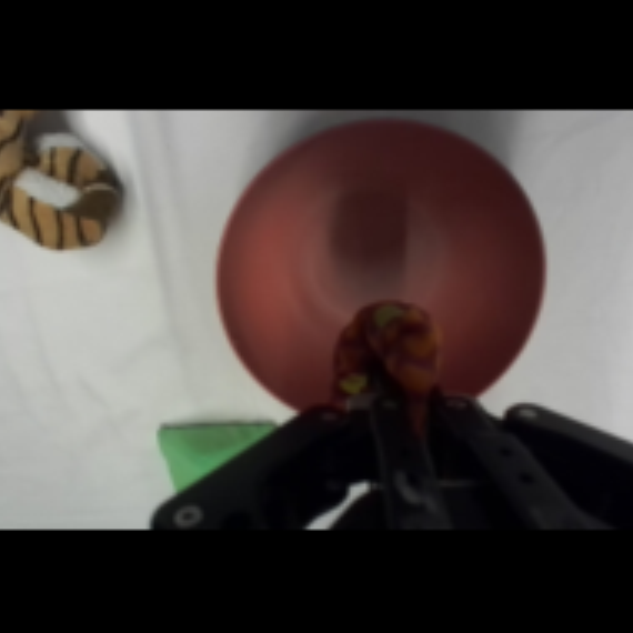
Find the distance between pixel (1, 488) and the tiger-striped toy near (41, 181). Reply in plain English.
Approximately 0.307 metres.
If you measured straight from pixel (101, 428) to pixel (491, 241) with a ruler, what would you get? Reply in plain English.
~0.329 metres
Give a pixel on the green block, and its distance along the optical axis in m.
(211, 444), 0.319 metres
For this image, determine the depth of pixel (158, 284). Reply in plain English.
About 0.288 metres from the camera.
